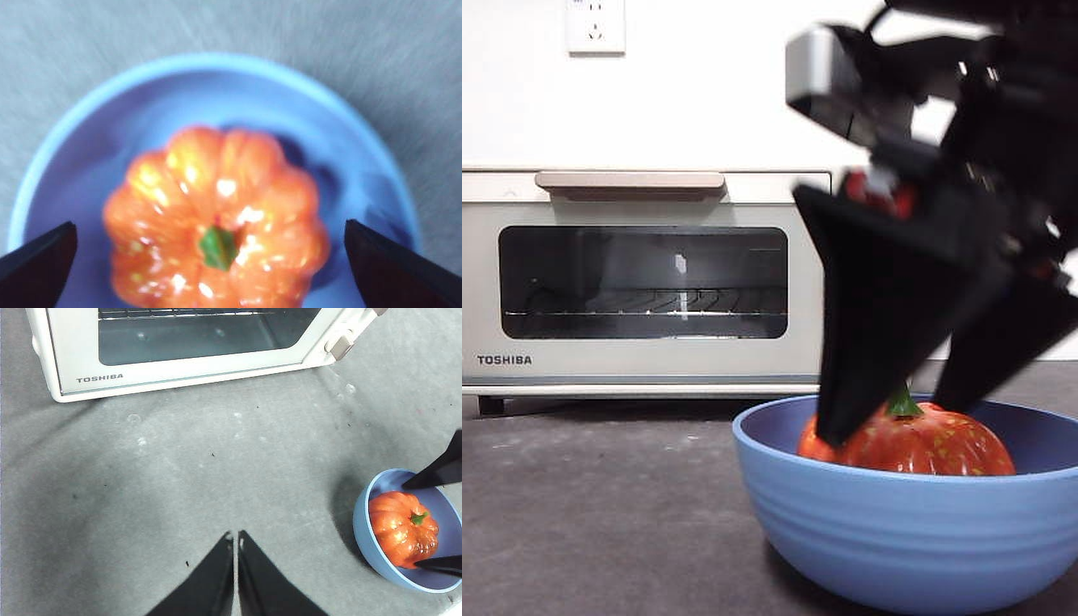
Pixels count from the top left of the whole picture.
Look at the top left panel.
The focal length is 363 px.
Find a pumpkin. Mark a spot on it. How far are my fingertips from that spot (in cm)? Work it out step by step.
Where the fingertips would meet: at (212, 232), depth ~ 12.3 cm
Pumpkin: at (219, 231), depth ~ 11.5 cm
Forward = object depth - fingertip depth = 11.5 - 12.3 = -0.8 cm
Right of the fingertips ~ 0.2 cm
Down from the fingertips ~ -0.2 cm
Straight-line distance = sqrt(forward**2 + right**2 + down**2) = sqrt((-0.8)**2 + 0.2**2 + (-0.2)**2) = 0.8 cm
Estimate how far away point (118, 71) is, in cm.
18.2
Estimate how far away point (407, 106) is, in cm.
16.9
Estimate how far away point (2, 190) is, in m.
0.186
